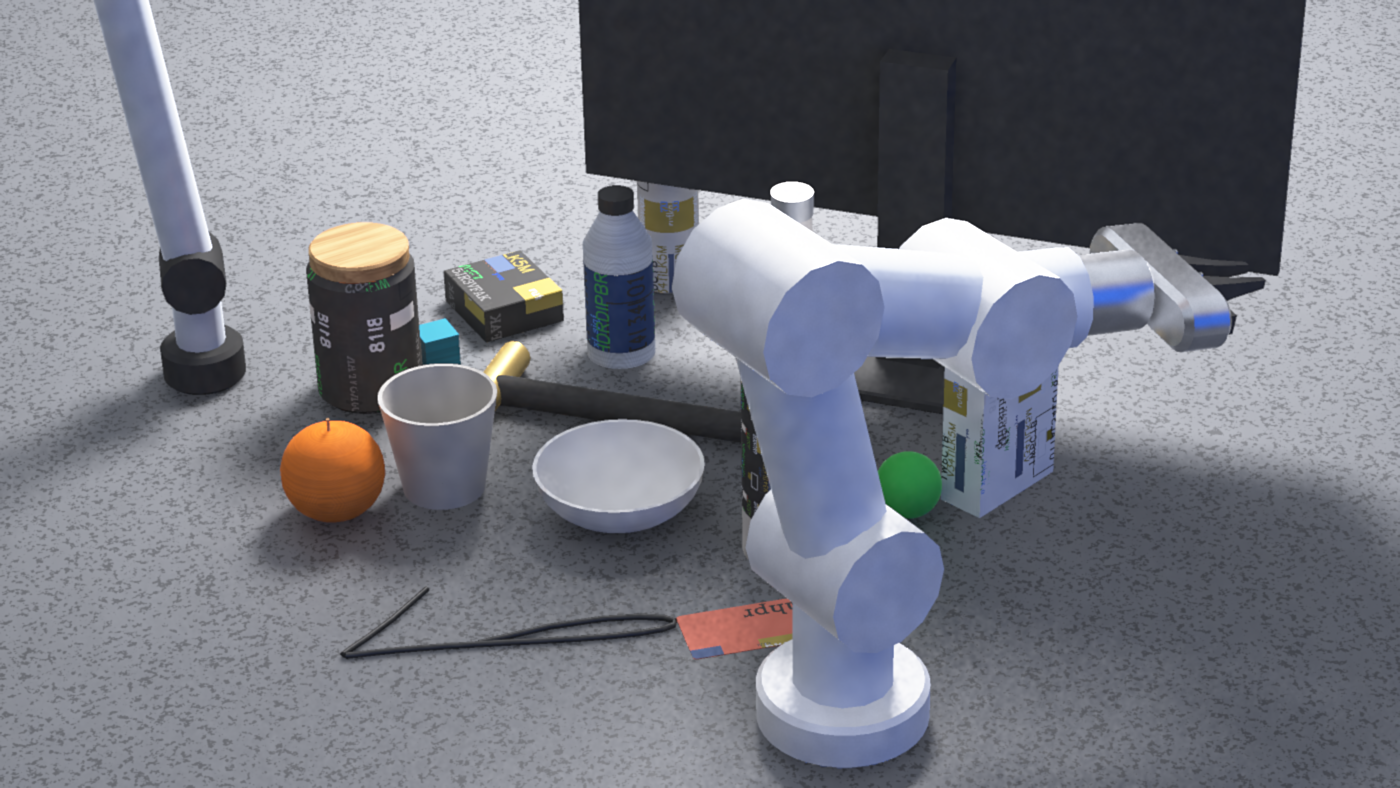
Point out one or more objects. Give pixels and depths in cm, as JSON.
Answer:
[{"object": "jar", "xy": [362, 312], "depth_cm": 230.9}, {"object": "card", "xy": [737, 628], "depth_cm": 209.9}]

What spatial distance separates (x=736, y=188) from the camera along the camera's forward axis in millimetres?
2402

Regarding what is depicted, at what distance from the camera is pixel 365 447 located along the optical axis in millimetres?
2202

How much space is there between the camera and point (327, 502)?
2190mm

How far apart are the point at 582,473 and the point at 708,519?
0.11 metres

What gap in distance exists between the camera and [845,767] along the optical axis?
1.96 metres

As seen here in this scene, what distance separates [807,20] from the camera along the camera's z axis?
2.30 meters

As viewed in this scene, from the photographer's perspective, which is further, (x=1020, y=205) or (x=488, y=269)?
(x=488, y=269)

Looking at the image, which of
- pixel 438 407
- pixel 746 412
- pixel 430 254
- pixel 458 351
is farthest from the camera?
pixel 430 254

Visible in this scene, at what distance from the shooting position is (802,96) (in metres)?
2.34

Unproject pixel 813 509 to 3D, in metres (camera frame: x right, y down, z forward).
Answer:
(0.073, 0.074, 1.866)

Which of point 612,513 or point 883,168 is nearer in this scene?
point 612,513

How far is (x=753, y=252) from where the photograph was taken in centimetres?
176.8

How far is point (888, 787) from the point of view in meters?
1.94

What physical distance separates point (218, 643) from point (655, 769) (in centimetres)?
35.3

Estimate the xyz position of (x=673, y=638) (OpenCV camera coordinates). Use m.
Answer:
(-0.019, 0.177, 2.092)

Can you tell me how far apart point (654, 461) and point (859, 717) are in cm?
38.4

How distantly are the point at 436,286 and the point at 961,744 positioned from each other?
0.78 meters
